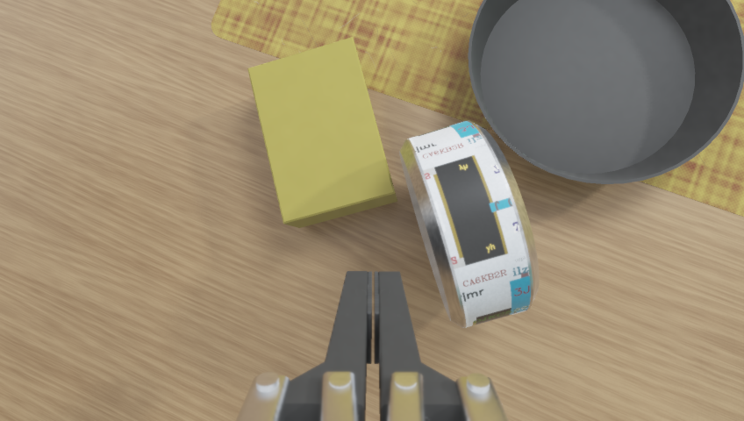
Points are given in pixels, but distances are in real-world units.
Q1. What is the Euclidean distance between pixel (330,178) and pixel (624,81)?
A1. Roughly 16.2 centimetres.

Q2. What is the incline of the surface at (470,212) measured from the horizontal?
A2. Roughly 3 deg.

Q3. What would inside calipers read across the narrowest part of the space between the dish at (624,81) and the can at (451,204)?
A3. Roughly 1.3 centimetres.

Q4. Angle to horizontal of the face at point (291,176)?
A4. Roughly 0 deg.

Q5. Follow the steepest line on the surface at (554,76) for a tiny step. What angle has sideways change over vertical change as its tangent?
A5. Roughly 90 deg.

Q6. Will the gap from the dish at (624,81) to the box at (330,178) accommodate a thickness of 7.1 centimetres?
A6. No.

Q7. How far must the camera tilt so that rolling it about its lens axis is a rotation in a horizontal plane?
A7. Roughly 9 deg.

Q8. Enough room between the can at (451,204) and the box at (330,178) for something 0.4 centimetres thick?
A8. Yes.

